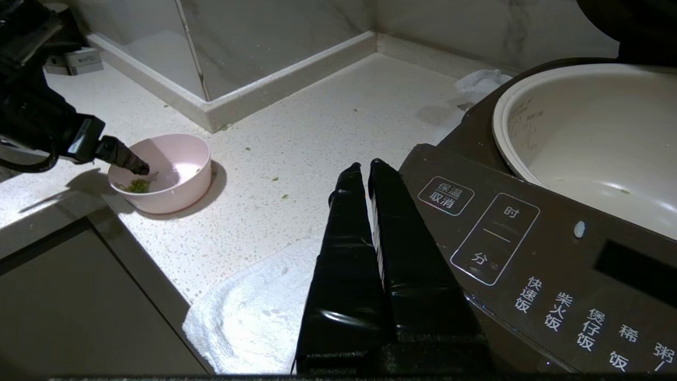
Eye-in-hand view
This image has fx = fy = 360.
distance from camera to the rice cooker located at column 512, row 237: 15.0 cm.
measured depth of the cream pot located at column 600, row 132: 34.9 cm.
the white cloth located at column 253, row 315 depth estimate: 33.8 cm.
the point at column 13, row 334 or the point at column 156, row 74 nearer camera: The point at column 13, row 334.
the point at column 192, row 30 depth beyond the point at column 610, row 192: 13.1 cm.
